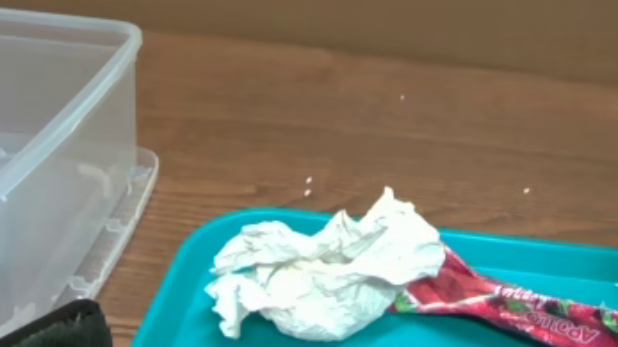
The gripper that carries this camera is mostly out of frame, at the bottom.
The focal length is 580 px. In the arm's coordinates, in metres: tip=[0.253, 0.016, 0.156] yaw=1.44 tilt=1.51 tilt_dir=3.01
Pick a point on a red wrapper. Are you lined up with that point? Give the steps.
Red wrapper: pixel (586, 330)
Spot straight below the gripper: below the picture
Offset right in the picture ≈ 0.116 m
Offset up in the picture ≈ 0.132 m
Picture right, in the arm's axes = (cos(yaw), sin(yaw)) = (cos(1.44), sin(1.44)) = (0.130, 0.991)
Picture up, in the arm's axes = (-sin(yaw), cos(yaw)) = (-0.991, 0.130)
Move = offset right × picture right + offset up × picture up = 0.116 × (0.130, 0.991) + 0.132 × (-0.991, 0.130) = (-0.116, 0.132) m
Target = tip + move = (0.253, 0.016) + (-0.116, 0.132) = (0.137, 0.148) m
Distance to move = √((-0.116)² + 0.132²) = 0.176 m
Lined up (within 0.02 m)? 0.176 ≥ 0.02, so no
